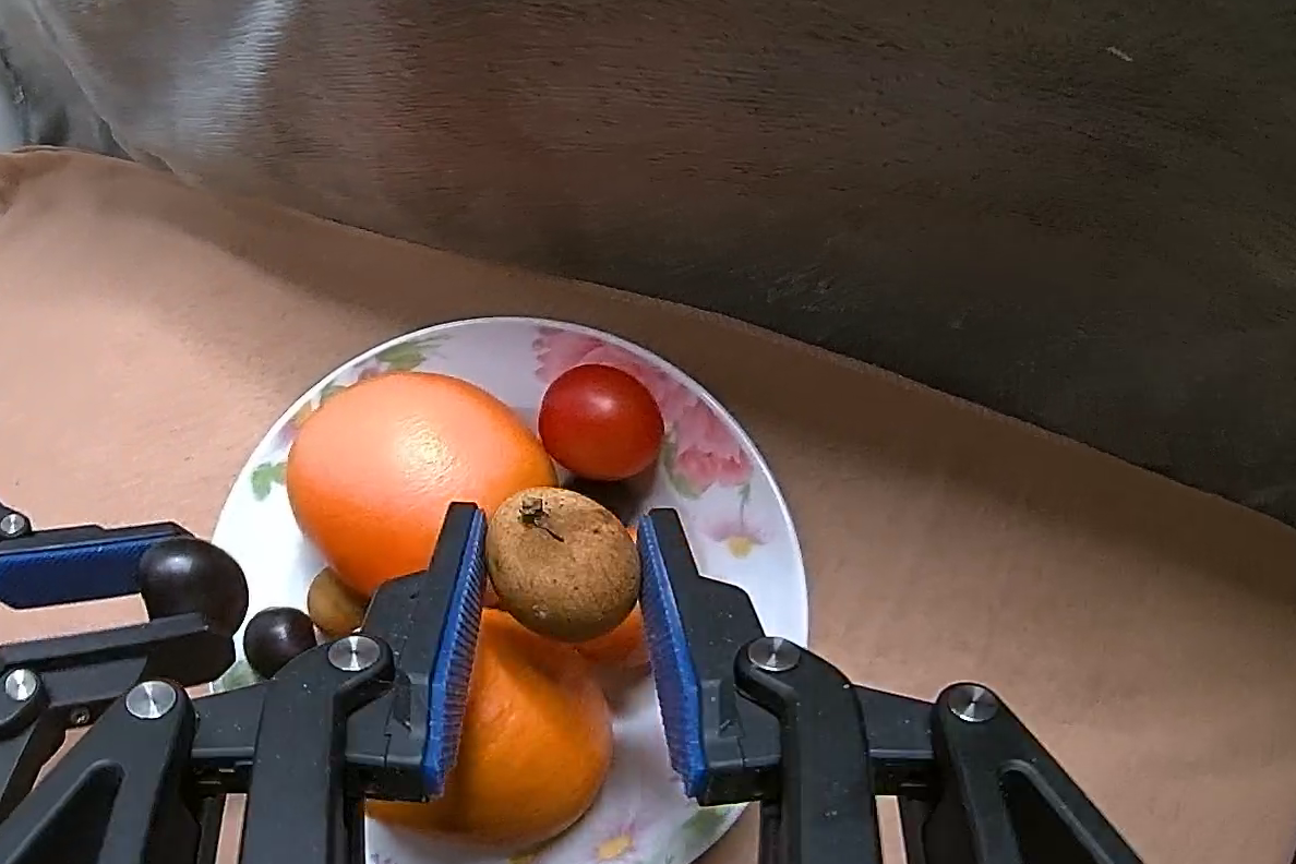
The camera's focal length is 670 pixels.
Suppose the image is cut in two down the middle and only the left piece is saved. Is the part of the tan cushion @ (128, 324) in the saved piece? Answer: yes
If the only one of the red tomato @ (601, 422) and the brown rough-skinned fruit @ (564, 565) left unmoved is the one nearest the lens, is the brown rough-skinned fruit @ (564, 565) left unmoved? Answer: yes
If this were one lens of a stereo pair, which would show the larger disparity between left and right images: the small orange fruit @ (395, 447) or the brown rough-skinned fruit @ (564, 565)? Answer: the brown rough-skinned fruit
